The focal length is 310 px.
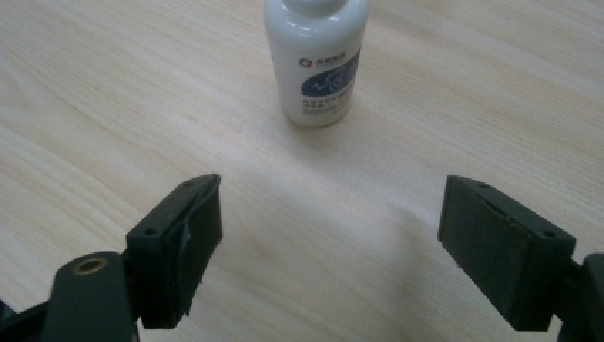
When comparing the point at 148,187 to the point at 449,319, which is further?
the point at 148,187

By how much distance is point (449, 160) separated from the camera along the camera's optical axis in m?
0.13

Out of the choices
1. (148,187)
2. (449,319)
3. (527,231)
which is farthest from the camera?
(148,187)

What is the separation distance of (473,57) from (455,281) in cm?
10.0

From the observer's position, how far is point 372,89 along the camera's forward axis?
139mm

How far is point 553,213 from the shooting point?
119mm

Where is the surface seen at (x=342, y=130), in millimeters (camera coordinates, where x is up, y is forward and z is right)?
(17, 134, 18)

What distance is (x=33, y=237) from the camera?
12.6cm

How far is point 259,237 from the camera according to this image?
0.398 ft

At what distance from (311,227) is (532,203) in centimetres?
8.7

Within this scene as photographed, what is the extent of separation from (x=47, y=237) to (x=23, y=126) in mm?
56

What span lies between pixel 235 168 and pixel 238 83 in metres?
0.04

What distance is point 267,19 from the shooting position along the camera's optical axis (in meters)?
0.09

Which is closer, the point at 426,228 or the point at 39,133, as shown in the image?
the point at 426,228

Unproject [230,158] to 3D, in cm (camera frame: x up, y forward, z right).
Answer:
(0.5, 13.2, -3.0)

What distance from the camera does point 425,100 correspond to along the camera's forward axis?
136 mm

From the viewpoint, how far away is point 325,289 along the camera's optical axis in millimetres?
114

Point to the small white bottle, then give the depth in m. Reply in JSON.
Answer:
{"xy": [318, 60], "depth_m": 0.091}
